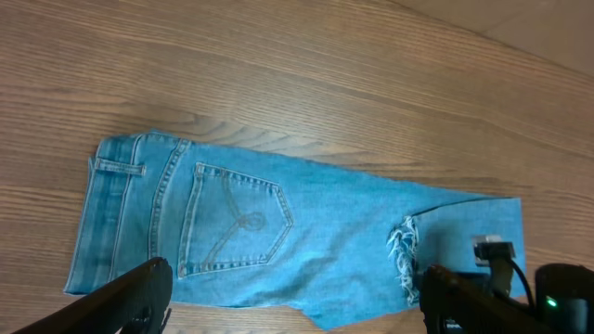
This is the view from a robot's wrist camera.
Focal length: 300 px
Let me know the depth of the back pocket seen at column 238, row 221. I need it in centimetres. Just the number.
42.0
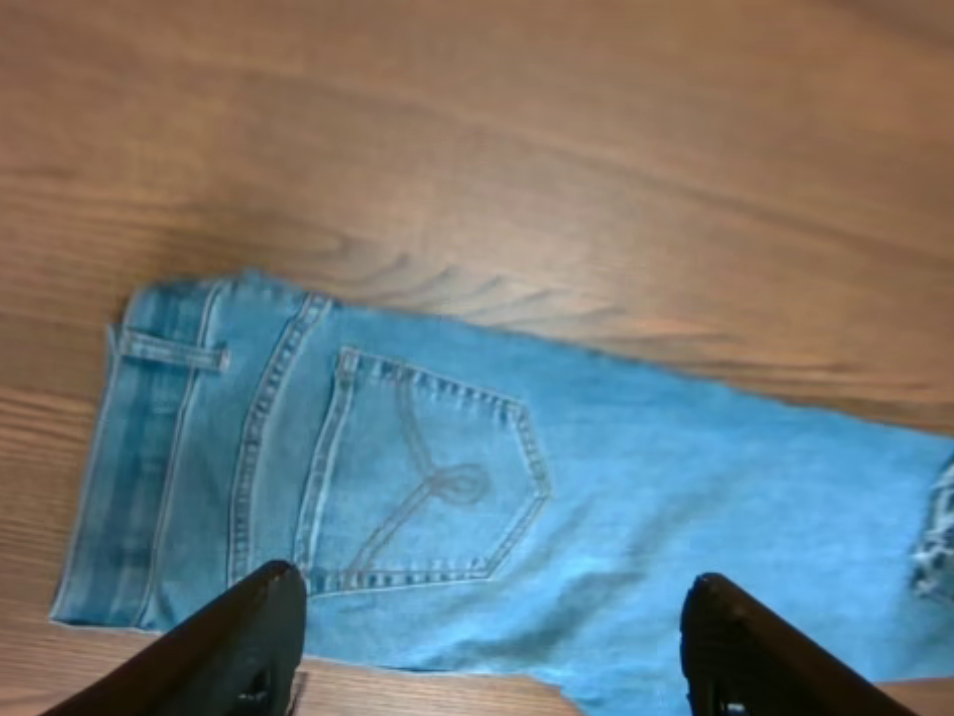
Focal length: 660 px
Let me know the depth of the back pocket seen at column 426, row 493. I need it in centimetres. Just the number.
42.4
